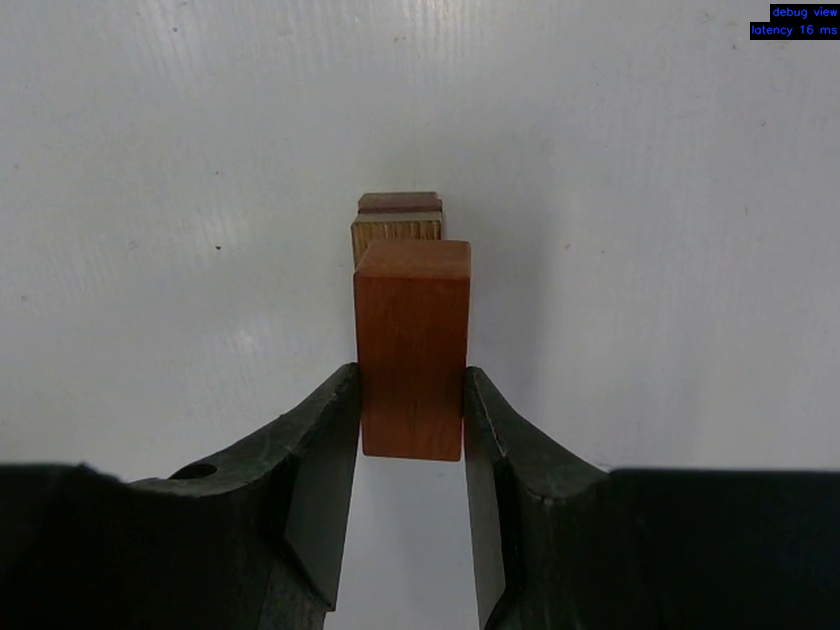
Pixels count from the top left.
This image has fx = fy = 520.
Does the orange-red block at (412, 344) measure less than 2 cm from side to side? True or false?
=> False
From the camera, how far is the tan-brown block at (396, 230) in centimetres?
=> I'd say 17.0 cm.
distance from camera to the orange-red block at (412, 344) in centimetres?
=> Depth: 14.2 cm.
